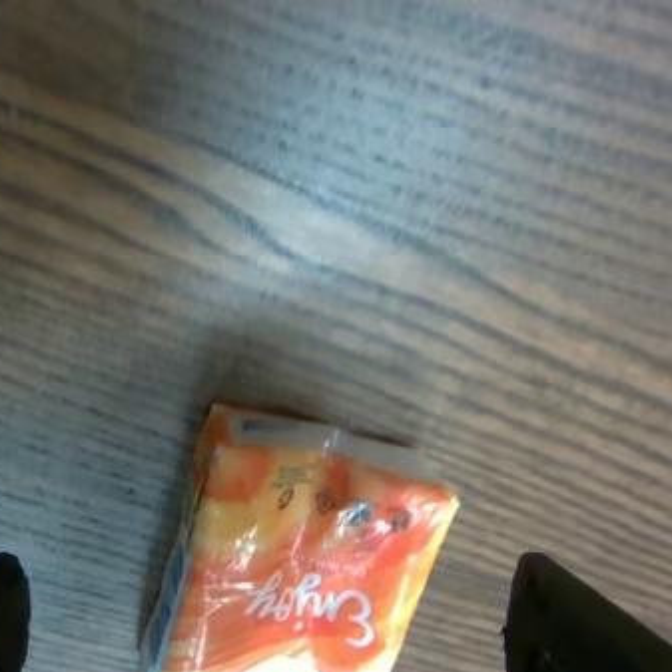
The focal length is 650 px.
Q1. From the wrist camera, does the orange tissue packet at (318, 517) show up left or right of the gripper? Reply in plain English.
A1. The side of the gripper that the orange tissue packet at (318, 517) is on is the right.

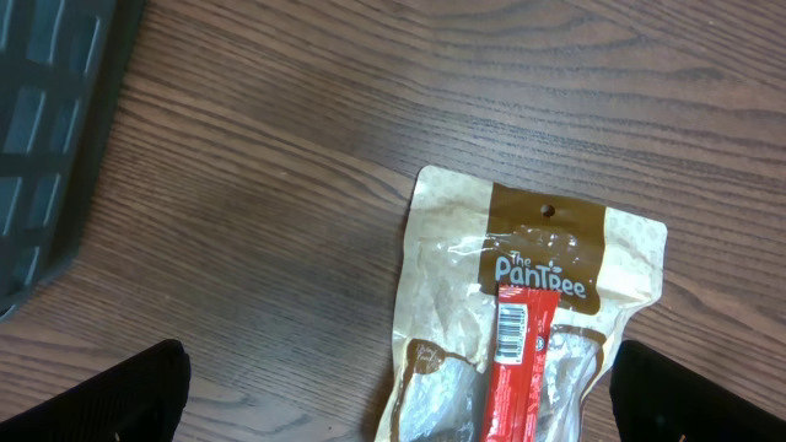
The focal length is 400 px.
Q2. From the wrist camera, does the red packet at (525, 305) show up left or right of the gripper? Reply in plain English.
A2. The side of the gripper that the red packet at (525, 305) is on is the right.

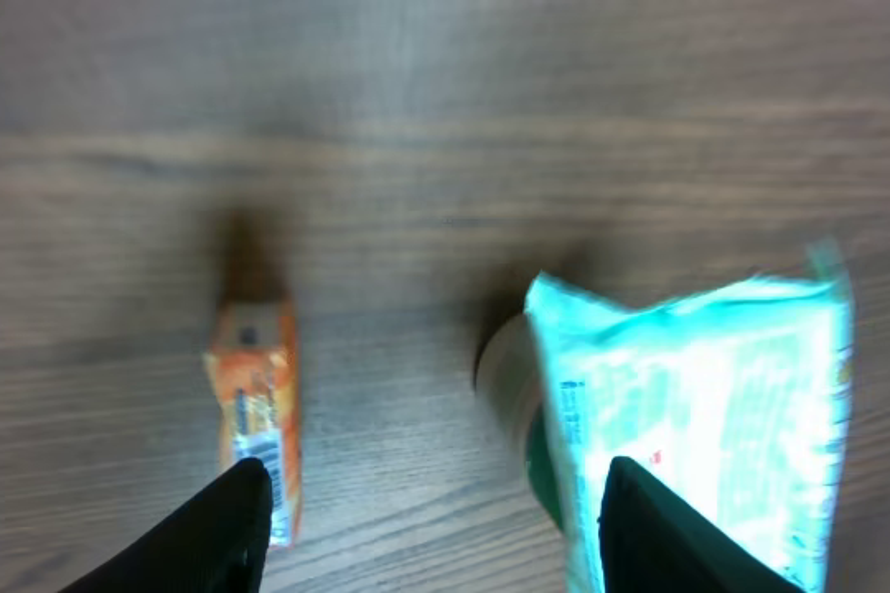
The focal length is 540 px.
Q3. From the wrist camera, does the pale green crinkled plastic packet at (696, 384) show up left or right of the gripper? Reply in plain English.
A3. The side of the gripper that the pale green crinkled plastic packet at (696, 384) is on is the right.

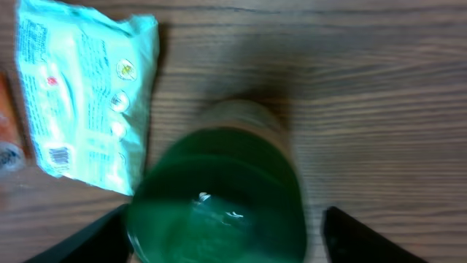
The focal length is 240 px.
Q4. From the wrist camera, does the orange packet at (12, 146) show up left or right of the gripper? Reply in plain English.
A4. The side of the gripper that the orange packet at (12, 146) is on is the left.

